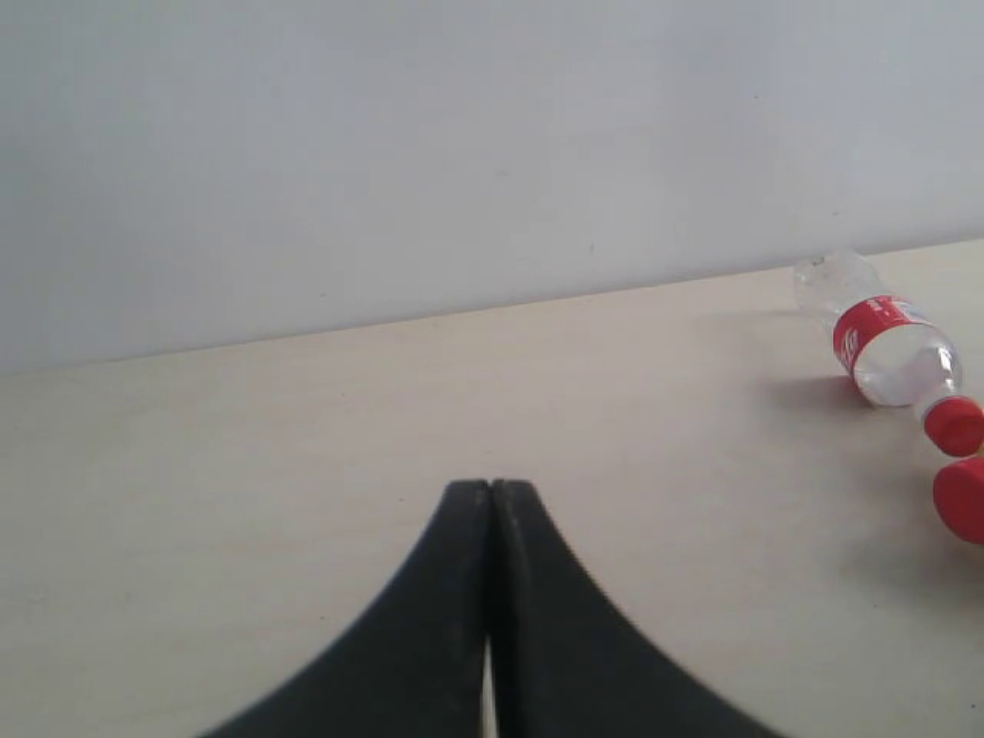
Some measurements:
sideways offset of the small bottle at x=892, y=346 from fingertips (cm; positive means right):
25.3
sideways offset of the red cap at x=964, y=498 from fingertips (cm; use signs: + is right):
23.2
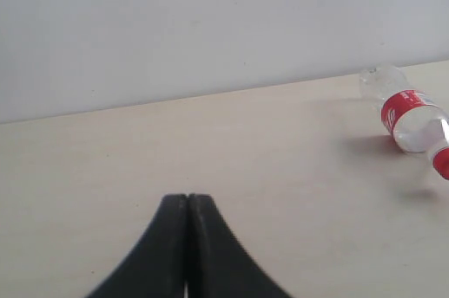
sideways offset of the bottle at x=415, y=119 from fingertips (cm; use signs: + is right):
25.4
